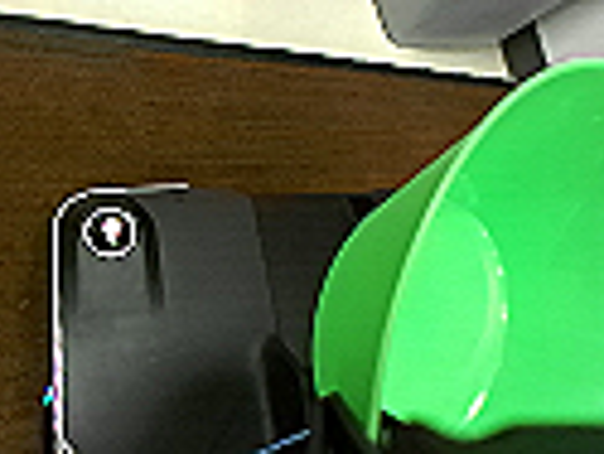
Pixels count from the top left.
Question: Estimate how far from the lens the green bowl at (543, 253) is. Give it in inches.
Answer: 7.9 inches

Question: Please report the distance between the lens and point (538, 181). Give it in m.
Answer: 0.176 metres

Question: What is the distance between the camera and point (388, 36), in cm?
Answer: 98.6 centimetres

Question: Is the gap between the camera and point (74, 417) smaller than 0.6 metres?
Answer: Yes

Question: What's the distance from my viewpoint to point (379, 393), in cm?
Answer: 11.1 centimetres

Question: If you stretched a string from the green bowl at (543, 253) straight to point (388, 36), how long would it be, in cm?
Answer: 90.1 centimetres

